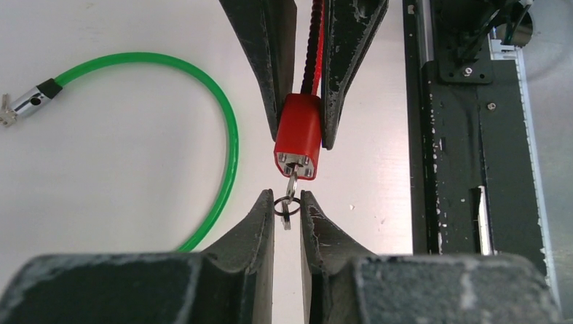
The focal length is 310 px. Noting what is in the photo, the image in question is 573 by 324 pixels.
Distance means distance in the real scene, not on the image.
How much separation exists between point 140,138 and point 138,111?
0.038 metres

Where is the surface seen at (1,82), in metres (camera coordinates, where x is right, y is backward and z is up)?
(-0.377, -0.415, 0.105)

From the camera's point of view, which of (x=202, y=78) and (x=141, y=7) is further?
(x=141, y=7)

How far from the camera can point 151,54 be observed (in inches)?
16.27

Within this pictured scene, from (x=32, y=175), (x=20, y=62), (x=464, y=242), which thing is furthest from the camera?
(x=20, y=62)

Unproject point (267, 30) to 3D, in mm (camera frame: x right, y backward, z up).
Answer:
(-7, -113, 47)

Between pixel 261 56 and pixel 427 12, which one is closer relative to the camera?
pixel 261 56

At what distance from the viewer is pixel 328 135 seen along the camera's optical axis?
148mm

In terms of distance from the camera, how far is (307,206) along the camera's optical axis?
0.118m

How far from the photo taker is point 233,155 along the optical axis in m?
0.379

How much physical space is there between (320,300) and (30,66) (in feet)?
1.735

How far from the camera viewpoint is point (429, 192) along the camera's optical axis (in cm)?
37.8

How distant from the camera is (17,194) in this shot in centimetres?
38.0

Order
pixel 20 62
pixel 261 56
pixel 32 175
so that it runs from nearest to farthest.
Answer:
pixel 261 56, pixel 32 175, pixel 20 62

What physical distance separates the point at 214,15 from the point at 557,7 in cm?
48.0

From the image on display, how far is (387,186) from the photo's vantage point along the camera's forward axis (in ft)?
1.234

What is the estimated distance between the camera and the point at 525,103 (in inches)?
15.52

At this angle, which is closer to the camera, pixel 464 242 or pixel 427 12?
pixel 464 242

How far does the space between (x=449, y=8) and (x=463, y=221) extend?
267mm

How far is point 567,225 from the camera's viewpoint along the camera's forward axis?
0.357 meters

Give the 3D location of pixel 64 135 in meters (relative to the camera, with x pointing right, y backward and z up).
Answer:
(-0.281, -0.397, 0.034)

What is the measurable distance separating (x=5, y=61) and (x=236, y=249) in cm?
52.5

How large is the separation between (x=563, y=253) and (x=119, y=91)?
22.53 inches
